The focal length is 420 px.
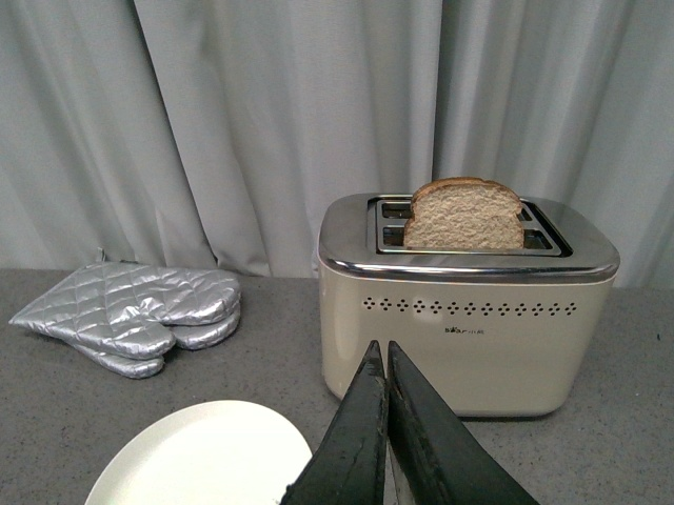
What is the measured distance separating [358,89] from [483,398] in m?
0.360

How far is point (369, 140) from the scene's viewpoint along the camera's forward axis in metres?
0.523

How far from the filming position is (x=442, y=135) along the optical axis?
1.785 ft

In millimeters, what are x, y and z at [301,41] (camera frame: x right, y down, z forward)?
(-39, -237, 457)

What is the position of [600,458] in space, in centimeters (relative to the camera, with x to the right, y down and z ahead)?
(24.0, 18.4, 37.9)

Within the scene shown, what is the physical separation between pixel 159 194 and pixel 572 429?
56.2 centimetres

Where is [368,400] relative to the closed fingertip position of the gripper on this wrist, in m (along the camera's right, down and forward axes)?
(-0.002, 0.004, -0.023)

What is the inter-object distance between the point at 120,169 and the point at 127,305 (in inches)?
7.56

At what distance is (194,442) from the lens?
0.391 m

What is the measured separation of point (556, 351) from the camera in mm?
355

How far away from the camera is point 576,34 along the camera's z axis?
46.4 cm

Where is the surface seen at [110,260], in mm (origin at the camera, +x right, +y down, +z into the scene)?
(-358, 5, 656)

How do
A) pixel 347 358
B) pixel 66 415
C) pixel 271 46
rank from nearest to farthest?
pixel 347 358, pixel 66 415, pixel 271 46

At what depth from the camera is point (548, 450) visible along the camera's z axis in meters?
0.386

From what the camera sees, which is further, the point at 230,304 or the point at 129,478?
the point at 230,304

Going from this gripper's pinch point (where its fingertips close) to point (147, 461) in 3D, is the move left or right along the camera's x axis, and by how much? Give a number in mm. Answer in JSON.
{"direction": "left", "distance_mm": 178}

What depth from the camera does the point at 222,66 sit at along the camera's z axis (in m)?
0.499

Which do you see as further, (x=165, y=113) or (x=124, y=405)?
(x=165, y=113)

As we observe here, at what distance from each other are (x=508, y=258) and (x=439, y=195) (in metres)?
0.076

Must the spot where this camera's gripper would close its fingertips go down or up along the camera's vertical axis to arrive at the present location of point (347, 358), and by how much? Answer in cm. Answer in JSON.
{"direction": "down", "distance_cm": 7.0}

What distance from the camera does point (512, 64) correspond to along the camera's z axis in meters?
0.493

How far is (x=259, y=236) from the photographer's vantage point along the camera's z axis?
0.619 metres

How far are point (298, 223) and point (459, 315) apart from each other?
326 millimetres

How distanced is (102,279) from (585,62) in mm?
658

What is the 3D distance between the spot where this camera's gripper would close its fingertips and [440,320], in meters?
0.255

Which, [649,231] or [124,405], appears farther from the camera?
[649,231]

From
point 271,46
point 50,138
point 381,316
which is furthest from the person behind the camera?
point 50,138
